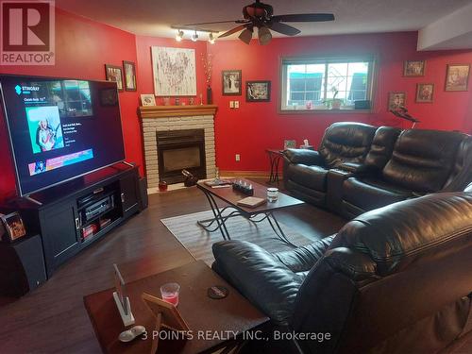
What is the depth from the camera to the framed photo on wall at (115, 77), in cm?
429.7
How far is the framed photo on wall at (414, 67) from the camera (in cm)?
521.9
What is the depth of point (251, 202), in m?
2.725
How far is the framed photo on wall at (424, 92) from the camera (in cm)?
529.7
